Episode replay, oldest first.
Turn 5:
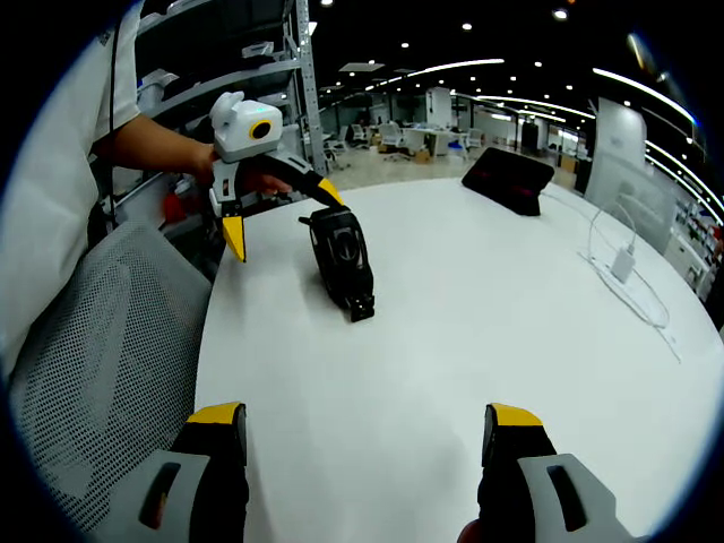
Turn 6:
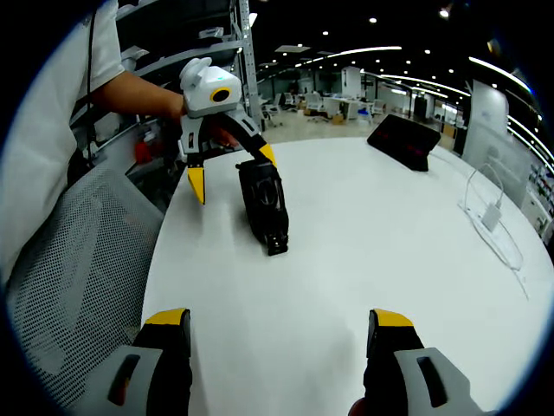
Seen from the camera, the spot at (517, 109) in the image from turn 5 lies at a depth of 3.59 m.
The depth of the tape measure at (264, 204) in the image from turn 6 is 0.20 m.
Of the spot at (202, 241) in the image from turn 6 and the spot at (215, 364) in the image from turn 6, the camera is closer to the spot at (215, 364) in the image from turn 6.
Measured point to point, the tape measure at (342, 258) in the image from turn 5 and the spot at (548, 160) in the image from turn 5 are 6.19 m apart.
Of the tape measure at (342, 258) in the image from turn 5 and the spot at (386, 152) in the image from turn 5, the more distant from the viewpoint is the spot at (386, 152) in the image from turn 5.
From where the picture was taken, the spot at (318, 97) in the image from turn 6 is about 4.02 m away.
